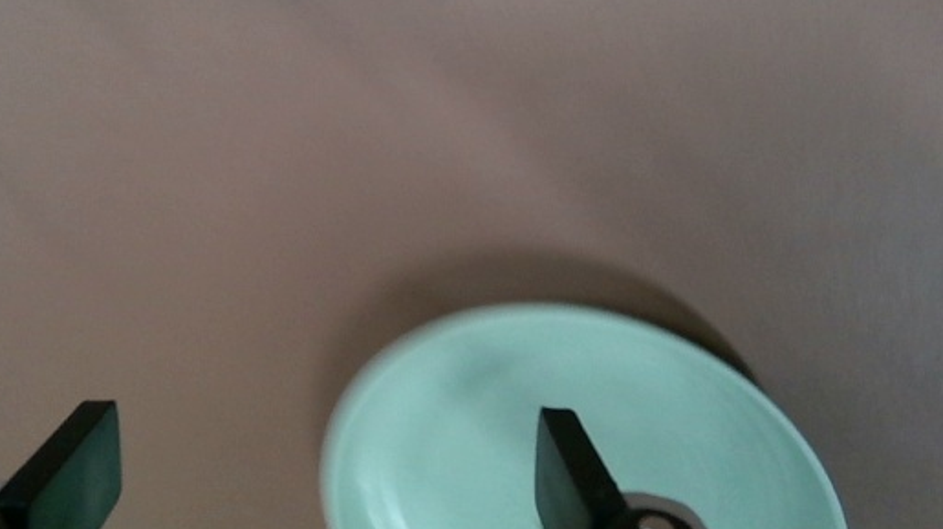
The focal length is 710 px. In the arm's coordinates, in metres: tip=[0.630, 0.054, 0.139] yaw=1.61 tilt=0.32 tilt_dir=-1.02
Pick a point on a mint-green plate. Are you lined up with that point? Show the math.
Mint-green plate: at (431, 432)
Going straight down, the gripper lands at: (443, 243)
Gap right in the picture ≈ -0.003 m
Gap up in the picture ≈ -0.088 m
Picture right, in the arm's axes = (cos(yaw), sin(yaw)) = (cos(1.61), sin(1.61)) = (-0.039, 0.999)
Picture up, in the arm's axes = (-sin(yaw), cos(yaw)) = (-0.999, -0.039)
Move = gap right * picture right + gap up * picture up = -0.003 * (-0.039, 0.999) + (-0.088) * (-0.999, -0.039) = (0.088, 0.000) m
Goal = tip + move = (0.630, 0.054) + (0.088, 0.000) = (0.718, 0.054) m
Distance to move = sqrt(0.088^2 + 0.000^2) = 0.088 m
Lined up (within 0.02 m)? 0.088 >= 0.02, so no
